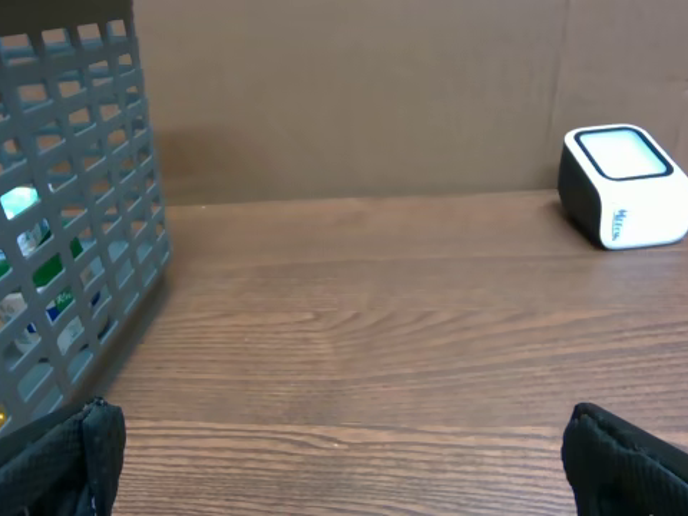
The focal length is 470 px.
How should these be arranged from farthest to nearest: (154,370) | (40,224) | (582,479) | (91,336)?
1. (154,370)
2. (91,336)
3. (40,224)
4. (582,479)

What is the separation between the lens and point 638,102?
54.2 cm

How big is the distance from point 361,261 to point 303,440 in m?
0.223

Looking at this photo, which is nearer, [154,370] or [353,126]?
[154,370]

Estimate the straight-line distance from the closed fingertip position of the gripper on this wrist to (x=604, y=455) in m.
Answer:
0.050

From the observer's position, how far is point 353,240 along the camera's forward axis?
1.718 feet

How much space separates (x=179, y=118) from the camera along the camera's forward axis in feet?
2.038

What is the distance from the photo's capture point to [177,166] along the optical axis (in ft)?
2.163

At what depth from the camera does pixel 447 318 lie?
38.8 centimetres

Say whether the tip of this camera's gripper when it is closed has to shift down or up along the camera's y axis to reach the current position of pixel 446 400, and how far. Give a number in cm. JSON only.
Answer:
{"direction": "down", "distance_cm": 6.2}

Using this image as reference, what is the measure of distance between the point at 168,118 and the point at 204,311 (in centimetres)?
32.7

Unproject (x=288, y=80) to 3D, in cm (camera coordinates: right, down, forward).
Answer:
(-6.9, -22.1, 58.0)

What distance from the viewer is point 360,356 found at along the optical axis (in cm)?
35.7

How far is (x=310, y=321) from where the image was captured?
400mm

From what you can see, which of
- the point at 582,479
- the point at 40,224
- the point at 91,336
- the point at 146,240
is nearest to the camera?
the point at 582,479

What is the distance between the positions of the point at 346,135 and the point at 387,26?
137 millimetres

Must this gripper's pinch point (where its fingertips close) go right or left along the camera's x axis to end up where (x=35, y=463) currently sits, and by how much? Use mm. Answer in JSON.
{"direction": "left", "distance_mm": 46}

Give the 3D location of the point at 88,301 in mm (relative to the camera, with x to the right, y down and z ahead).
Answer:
(-164, 28, 296)

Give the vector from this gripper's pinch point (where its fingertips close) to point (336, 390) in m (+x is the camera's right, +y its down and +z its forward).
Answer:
(-0.004, 0.060, 0.234)

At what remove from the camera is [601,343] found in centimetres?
34.7

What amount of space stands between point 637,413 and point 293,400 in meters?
0.221

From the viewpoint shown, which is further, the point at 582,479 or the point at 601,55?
the point at 601,55

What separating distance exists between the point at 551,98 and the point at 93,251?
513 millimetres

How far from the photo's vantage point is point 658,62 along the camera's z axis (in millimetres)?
518

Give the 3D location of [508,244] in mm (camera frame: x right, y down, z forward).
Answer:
(170, -14, 484)

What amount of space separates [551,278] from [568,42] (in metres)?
0.283

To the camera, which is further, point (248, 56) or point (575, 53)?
point (248, 56)
